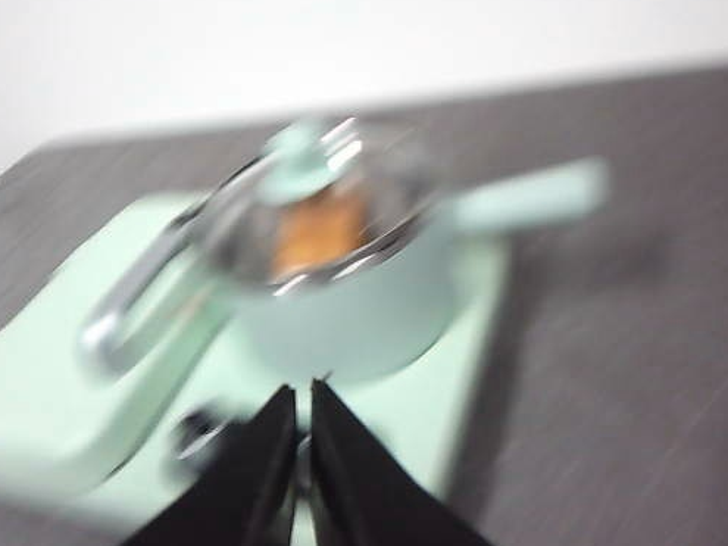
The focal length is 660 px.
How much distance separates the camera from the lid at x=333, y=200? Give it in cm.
40.7
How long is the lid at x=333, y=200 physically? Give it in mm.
149
